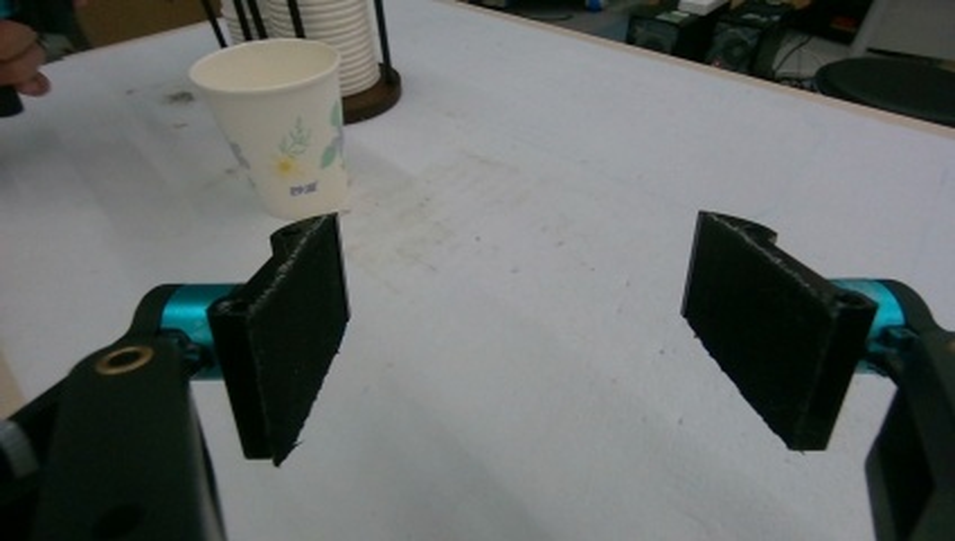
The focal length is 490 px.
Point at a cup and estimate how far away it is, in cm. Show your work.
Location: (269, 71)
Opposite edges: (263, 42), (273, 215)
Size in the image = √((273 − 263)² + (215 − 42)²) = 173 px
Physical size ≈ 9.6 cm
Distance from the camera = focal length × physical size / size in the image = 490 × 9.6 / 173 = 27.2 cm
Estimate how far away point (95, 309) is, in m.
0.236
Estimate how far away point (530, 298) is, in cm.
23.7
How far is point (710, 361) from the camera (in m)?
0.209
